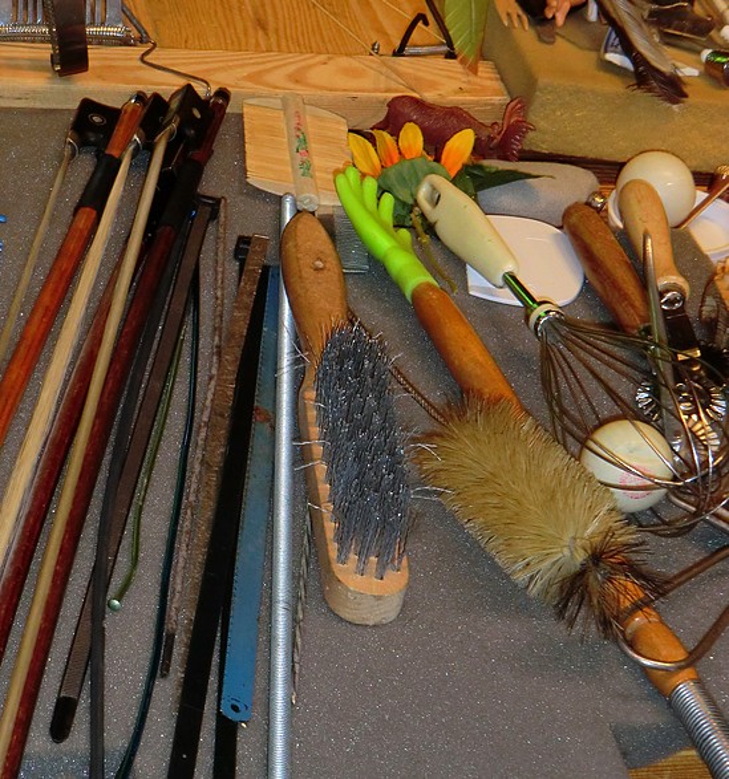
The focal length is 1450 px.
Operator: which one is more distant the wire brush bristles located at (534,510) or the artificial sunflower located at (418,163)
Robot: the artificial sunflower
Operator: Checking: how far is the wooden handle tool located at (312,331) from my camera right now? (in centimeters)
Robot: approx. 67.2 centimetres
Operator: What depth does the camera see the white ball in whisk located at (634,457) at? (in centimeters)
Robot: approx. 63.6 centimetres
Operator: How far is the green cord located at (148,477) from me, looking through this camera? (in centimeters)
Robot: approx. 63.8 centimetres
